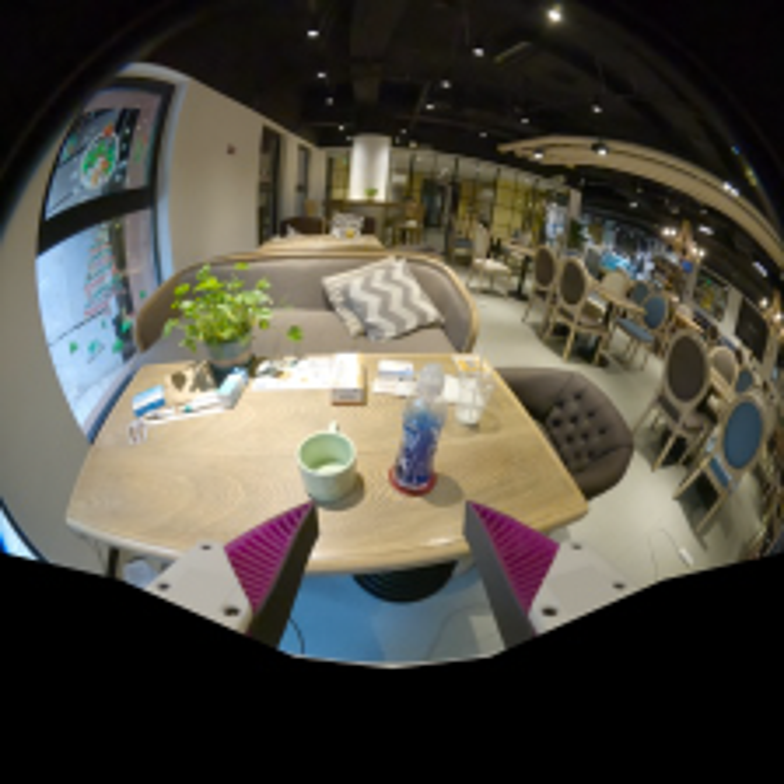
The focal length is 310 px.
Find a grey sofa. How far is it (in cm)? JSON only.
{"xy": [309, 288], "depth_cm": 165.8}
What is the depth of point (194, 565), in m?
0.07
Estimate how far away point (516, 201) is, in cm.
541.2
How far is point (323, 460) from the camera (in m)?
0.55
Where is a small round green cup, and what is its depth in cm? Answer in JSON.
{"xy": [327, 460], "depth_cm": 55.7}
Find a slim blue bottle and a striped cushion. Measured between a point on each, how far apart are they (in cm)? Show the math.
Slim blue bottle: at (418, 442), depth ≈ 46.5 cm
Striped cushion: at (379, 299), depth ≈ 149.9 cm
Gap across the image ≈ 55.2 cm
Depth gap = 149.9 − 46.5 = 103.4 cm
Straight-line distance = √(gap across the image² + depth gap²) = √(55.2² + 103.4²) = 117.2 cm
